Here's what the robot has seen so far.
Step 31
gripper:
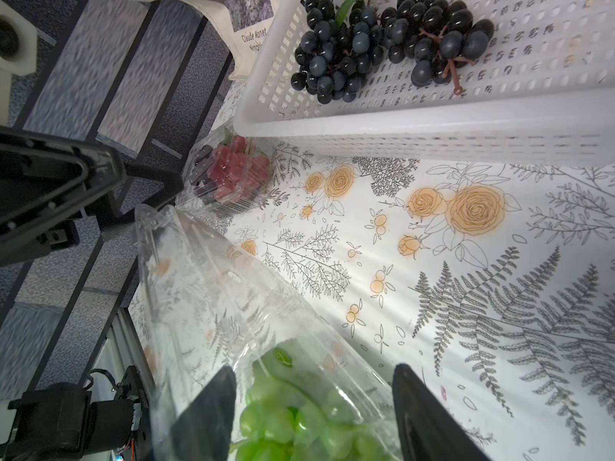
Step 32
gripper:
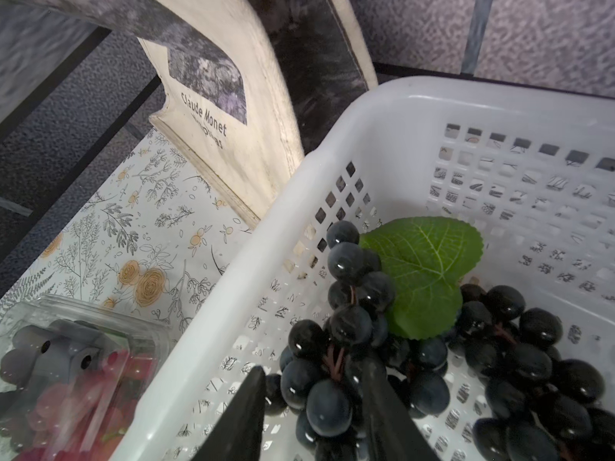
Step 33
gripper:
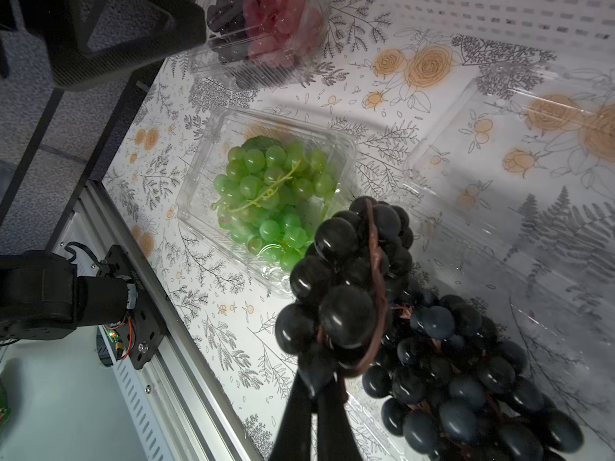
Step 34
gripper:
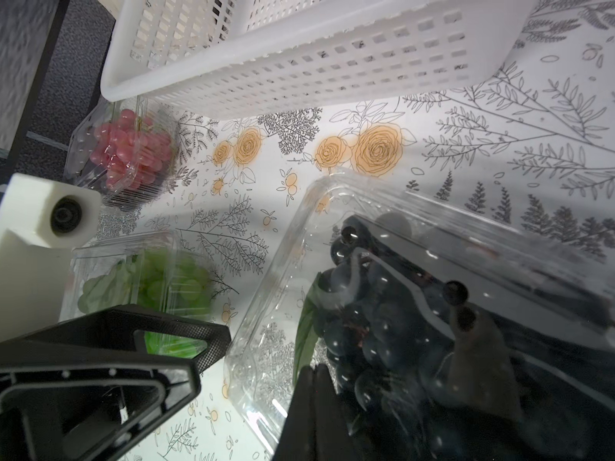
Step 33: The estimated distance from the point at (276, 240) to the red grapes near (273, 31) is 25.8 centimeters.
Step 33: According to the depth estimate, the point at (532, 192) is 23.0 centimeters from the camera.
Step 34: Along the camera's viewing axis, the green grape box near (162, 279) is 23.2 centimeters out.
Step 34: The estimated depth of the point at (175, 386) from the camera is 11.0 centimeters.
